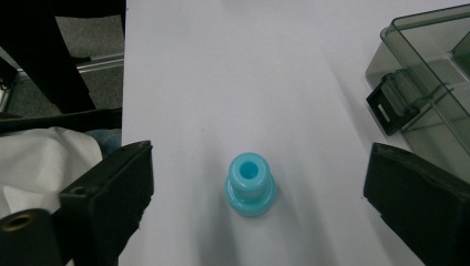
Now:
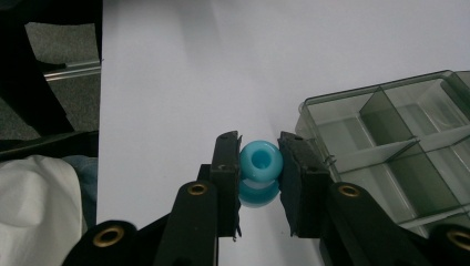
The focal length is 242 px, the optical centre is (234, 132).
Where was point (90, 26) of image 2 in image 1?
[113, 20]
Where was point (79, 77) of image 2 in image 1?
[102, 69]
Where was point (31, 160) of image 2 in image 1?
[52, 129]
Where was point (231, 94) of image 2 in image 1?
[279, 39]
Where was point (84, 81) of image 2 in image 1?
[108, 73]
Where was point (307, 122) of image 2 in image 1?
[396, 49]
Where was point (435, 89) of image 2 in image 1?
out of view
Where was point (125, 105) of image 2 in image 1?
[154, 53]
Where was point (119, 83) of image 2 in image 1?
[146, 31]
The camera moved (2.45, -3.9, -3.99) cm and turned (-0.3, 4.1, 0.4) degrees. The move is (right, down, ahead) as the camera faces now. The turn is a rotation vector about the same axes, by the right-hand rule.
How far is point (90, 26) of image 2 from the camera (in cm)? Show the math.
Match in image 1: (113, 20)
Lens distortion: small
Corrected for the turn = (113, 20) rotated by (0.3, -4.1, -0.4) degrees = (89, 15)
Shift in y = 15 - 26 = -11 px
Pixels from centre = 15 - 132 = -117 px
Depth = (focal length * move down - pixels from centre * move ahead) / shift = (242 * (-3.9) - (-117) * (-3.99)) / (-11) = (-943.8 - 466.83) / (-11) = -1410.63 / (-11) = 128.2 cm
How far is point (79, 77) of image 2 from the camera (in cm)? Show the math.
Match in image 1: (102, 69)
Lens distortion: small
Corrected for the turn = (102, 69) rotated by (0.3, -4.1, -0.4) degrees = (78, 66)
Shift in y = 66 - 77 = -11 px
Pixels from centre = 66 - 132 = -66 px
Depth = (focal length * move down - pixels from centre * move ahead) / shift = (242 * (-3.9) - (-66) * (-3.99)) / (-11) = (-943.8 - 263.34) / (-11) = -1207.14 / (-11) = 109.7 cm
